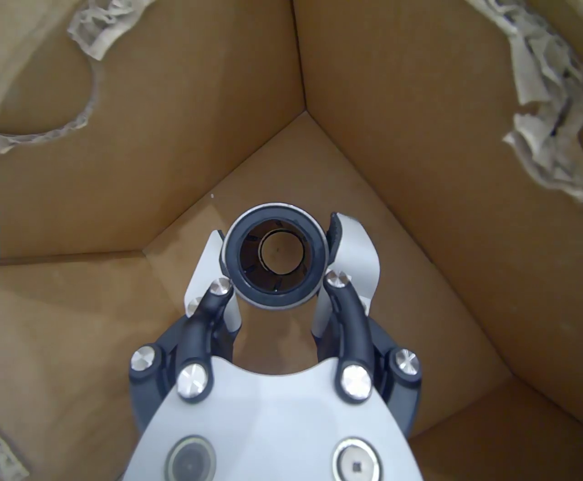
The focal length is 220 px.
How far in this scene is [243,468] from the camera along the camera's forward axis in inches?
1.72

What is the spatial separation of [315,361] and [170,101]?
214 mm

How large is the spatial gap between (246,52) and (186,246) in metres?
0.17

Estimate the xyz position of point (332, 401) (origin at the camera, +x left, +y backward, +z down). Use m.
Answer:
(-0.013, -0.054, 0.044)

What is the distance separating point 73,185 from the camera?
4.36 inches

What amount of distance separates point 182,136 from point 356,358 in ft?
0.48

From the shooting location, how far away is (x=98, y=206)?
13.5 cm

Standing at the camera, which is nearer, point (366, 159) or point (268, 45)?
point (268, 45)

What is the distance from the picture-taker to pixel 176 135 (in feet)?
0.42

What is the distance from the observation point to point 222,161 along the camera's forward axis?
0.18 m

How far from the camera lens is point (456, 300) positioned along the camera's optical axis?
0.544 feet

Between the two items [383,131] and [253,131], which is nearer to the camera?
[383,131]

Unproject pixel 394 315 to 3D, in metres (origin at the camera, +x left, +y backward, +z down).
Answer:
(-0.092, -0.175, 0.069)

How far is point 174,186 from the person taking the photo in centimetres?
17.0

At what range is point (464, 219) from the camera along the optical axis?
0.10 m

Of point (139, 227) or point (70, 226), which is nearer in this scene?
point (70, 226)

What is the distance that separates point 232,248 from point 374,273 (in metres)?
0.06

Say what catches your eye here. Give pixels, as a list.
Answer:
- black-rimmed cylinder (275, 256)
